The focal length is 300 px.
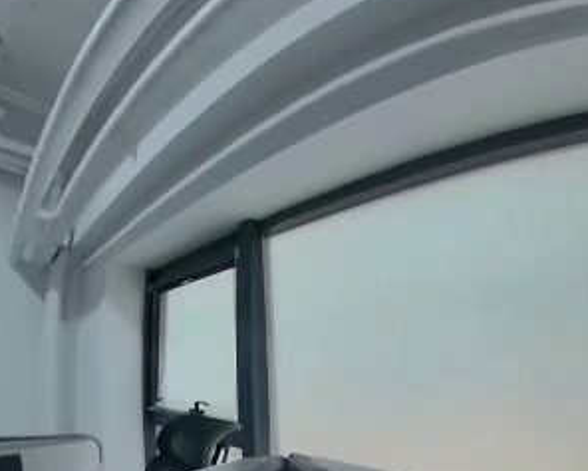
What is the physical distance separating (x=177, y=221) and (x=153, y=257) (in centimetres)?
50.3

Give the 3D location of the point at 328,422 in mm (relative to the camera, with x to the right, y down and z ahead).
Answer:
(130, 653, 922)

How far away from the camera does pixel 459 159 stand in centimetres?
89.9

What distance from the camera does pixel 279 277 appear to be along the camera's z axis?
1263 millimetres

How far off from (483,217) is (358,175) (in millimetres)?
439

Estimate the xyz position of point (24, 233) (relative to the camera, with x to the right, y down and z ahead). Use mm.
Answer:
(-1771, -103, 1610)

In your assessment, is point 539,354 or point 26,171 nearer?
point 539,354

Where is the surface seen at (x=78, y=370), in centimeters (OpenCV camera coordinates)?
(-158.8, 91.5, 174.0)

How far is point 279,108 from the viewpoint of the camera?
40.67 inches

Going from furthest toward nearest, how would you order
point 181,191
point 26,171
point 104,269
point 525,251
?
point 26,171 > point 104,269 > point 181,191 > point 525,251

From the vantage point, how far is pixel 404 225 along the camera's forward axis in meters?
0.994

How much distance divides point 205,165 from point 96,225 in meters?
1.045

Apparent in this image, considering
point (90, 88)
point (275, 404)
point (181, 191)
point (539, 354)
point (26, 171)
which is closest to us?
point (539, 354)

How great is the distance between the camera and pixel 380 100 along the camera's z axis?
2.539 feet

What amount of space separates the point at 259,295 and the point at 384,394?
25.42 inches

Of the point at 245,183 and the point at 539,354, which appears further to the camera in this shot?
the point at 245,183

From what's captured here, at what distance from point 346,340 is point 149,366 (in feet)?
4.336

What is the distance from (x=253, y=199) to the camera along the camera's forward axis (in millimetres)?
1191

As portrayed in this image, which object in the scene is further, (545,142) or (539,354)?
(545,142)

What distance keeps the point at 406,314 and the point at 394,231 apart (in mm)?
286

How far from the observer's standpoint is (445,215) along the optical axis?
916mm

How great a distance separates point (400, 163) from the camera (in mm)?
1012

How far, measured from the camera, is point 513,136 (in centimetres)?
81.0
